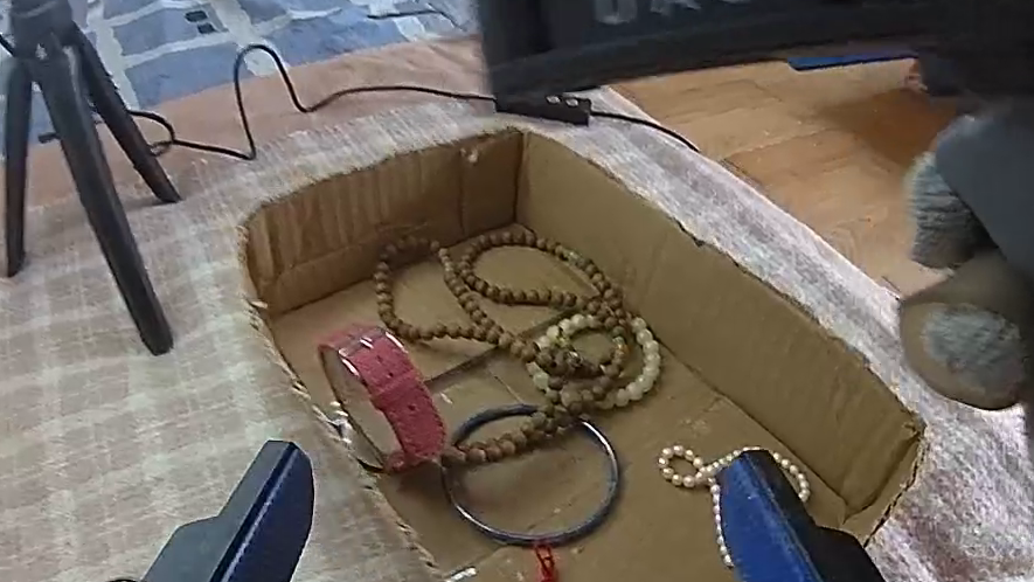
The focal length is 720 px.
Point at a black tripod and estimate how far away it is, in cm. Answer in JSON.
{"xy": [55, 59], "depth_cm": 27.5}
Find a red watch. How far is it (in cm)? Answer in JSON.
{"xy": [387, 401], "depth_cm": 24.0}
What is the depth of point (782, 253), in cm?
40.2
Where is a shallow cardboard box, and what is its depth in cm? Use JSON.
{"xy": [750, 369], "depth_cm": 30.1}
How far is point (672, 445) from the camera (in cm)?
28.9
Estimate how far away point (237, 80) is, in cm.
54.3
